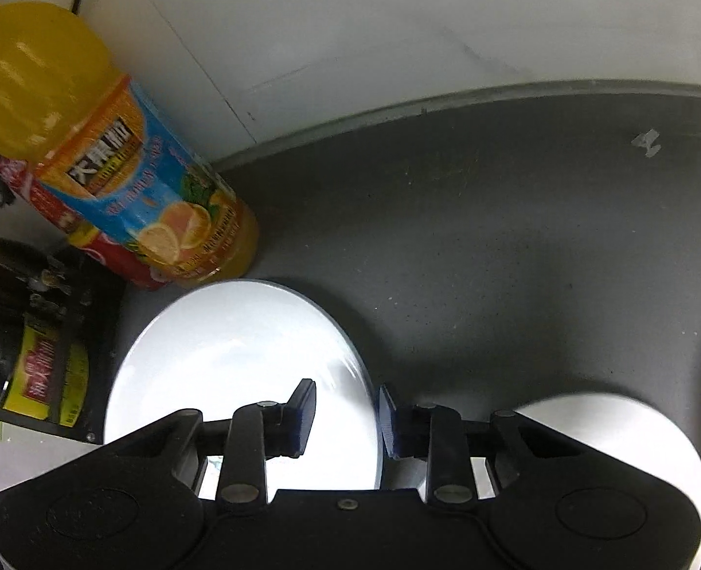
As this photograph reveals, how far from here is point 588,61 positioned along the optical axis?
178 millimetres

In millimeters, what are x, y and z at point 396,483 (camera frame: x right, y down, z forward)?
(24, 101, 166)

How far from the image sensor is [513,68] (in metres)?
0.20

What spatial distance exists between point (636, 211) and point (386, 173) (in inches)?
7.44

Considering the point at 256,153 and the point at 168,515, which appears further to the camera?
the point at 256,153

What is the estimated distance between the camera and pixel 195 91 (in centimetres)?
20.6

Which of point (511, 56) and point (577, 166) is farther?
point (577, 166)

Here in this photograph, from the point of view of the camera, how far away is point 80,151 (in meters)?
0.13

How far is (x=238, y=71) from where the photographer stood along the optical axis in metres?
0.20

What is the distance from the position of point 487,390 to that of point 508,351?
0.082ft

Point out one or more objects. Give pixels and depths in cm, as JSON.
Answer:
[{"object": "orange juice bottle", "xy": [109, 159], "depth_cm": 14.8}]

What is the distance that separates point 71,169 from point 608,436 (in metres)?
0.29

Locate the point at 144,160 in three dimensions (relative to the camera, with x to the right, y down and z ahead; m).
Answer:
(-0.110, -0.068, 0.165)

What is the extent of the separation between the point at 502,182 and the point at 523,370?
130 millimetres

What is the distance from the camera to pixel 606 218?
199mm

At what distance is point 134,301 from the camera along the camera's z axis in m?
0.30

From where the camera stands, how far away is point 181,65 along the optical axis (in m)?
0.18

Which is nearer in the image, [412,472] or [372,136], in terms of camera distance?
[412,472]
